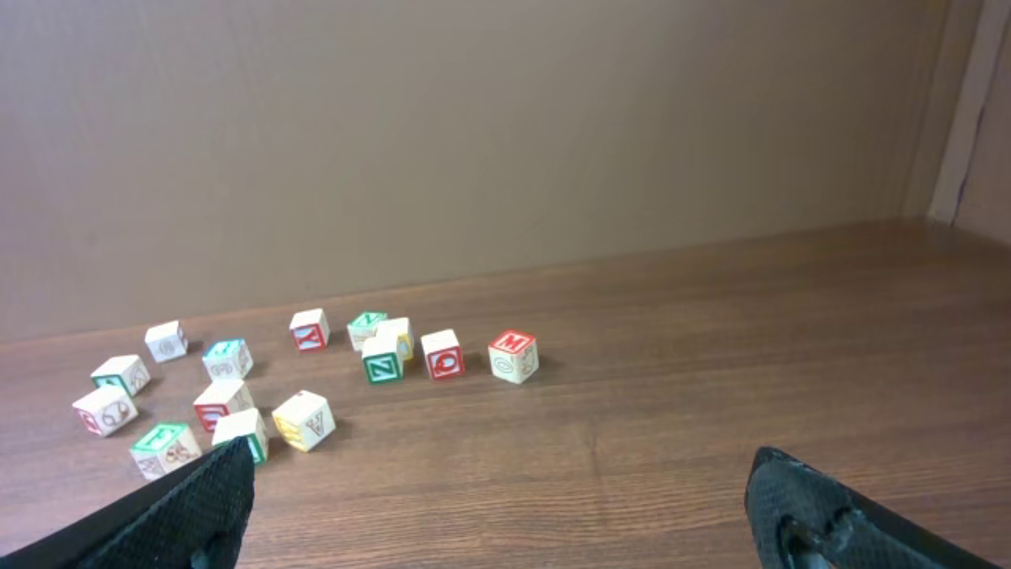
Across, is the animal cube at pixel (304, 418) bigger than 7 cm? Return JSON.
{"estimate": false}
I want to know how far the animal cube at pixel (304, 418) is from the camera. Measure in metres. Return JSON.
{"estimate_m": 0.381}
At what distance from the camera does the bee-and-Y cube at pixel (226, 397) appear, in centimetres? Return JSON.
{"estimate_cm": 41.6}
